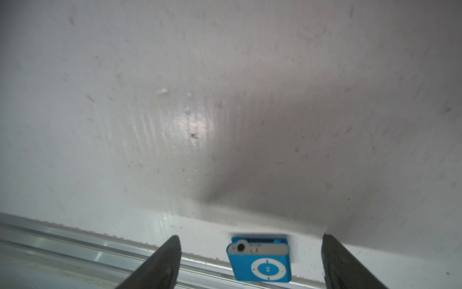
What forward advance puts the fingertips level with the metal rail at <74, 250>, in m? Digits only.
0.031

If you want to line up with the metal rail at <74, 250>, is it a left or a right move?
left

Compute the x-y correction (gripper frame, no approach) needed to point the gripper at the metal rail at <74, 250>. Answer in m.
left 0.159, then down 0.055

